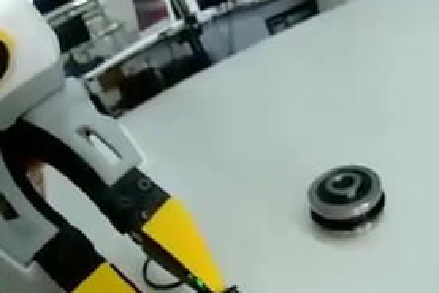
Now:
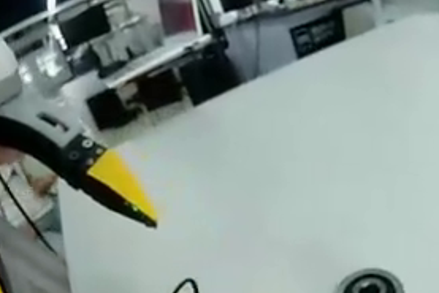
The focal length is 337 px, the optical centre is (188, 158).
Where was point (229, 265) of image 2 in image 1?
[205, 196]
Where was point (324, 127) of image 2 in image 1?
[294, 80]
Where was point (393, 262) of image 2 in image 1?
[368, 168]
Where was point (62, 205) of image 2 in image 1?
[48, 183]
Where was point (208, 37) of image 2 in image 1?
[181, 22]
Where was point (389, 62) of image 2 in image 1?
[357, 26]
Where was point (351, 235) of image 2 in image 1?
[323, 154]
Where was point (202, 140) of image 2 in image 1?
[179, 109]
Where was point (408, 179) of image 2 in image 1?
[376, 105]
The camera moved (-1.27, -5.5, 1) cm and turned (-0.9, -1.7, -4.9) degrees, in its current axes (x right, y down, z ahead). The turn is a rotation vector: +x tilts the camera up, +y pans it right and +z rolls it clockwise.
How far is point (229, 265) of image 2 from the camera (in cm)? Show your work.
In image 1: (205, 196)
Lens distortion: too large to triangulate
Depth ≈ 24.5 cm
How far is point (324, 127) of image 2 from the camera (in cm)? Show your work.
In image 1: (294, 80)
Lens distortion: too large to triangulate
Depth ≈ 39.0 cm
